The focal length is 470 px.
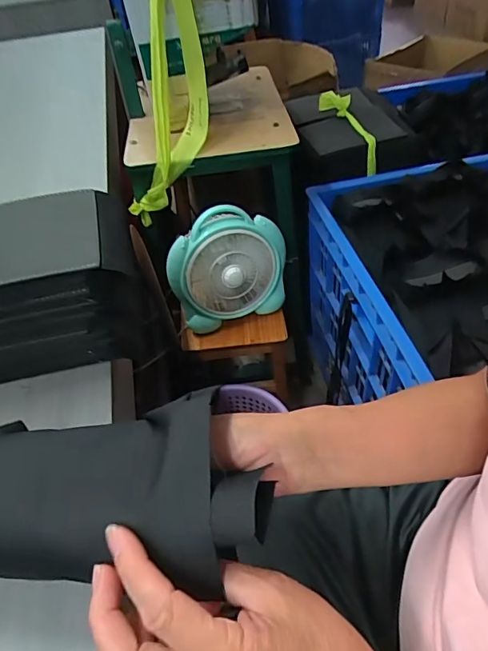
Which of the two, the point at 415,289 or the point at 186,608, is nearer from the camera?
the point at 186,608

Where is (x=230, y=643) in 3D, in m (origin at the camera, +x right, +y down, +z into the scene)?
(-0.006, 0.144, 0.214)

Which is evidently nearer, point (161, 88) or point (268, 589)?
point (268, 589)

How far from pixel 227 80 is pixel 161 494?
1.016 m

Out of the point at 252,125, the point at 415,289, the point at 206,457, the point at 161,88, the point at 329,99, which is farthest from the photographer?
the point at 329,99

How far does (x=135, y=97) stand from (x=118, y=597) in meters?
1.111

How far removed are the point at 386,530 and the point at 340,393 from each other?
72.2 cm

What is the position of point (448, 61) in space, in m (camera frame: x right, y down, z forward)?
(0.926, -1.197, 2.140)

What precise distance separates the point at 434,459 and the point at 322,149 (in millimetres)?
849

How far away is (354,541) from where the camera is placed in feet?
1.497

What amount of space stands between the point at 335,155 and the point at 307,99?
261mm

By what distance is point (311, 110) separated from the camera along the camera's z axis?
116.6cm

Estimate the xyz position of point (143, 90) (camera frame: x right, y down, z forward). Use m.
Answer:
(-0.229, -0.536, 1.079)

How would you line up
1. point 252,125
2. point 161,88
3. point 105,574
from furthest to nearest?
point 252,125 → point 161,88 → point 105,574

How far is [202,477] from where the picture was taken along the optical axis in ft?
0.862

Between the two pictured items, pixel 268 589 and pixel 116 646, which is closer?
pixel 116 646

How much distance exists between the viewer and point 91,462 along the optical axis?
1.006 feet

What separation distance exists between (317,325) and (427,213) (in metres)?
0.414

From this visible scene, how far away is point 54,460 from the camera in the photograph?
31.4 cm

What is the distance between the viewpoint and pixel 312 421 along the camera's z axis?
327 mm

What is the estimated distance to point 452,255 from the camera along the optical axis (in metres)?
0.816

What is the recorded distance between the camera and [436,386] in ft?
1.295

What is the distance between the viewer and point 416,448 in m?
0.365
